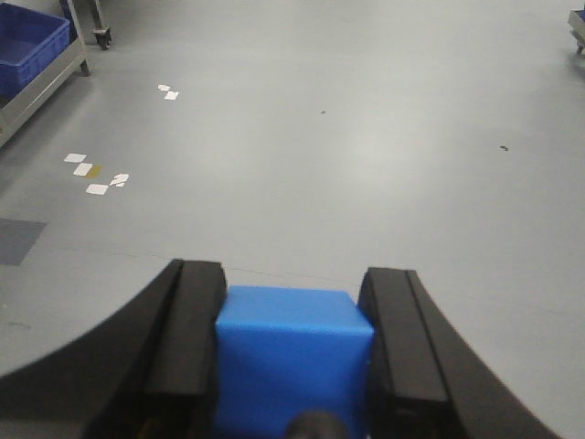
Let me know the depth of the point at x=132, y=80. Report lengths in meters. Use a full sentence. The point at x=132, y=80 lies at roughly 2.09 m from the camera.
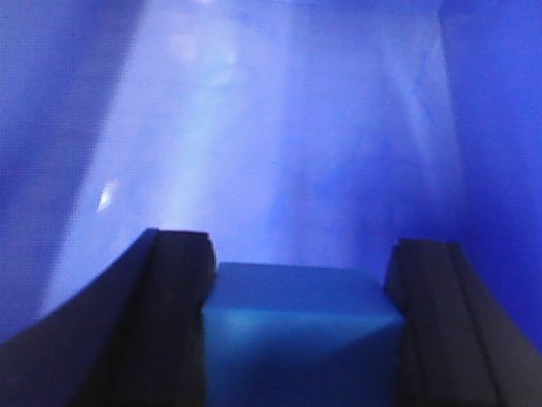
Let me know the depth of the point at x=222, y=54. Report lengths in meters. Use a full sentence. The point at x=222, y=54 lies at roughly 0.50 m from the camera.
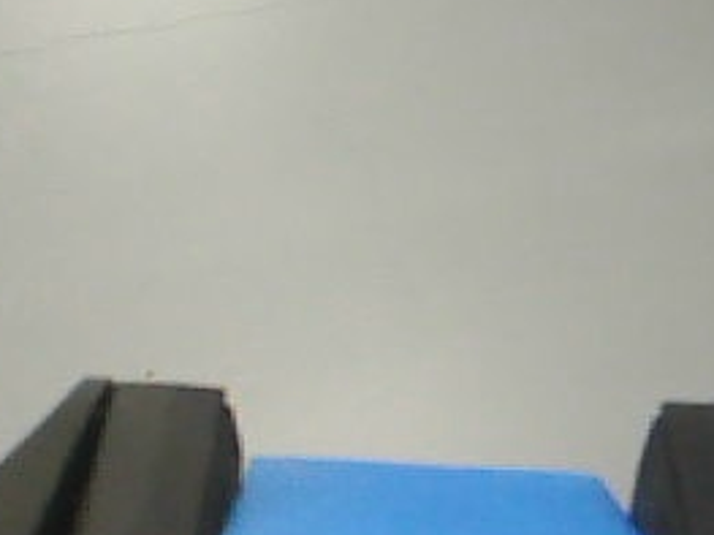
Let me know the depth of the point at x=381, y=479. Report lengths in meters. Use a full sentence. The point at x=381, y=479 lies at roughly 0.12 m from the camera.
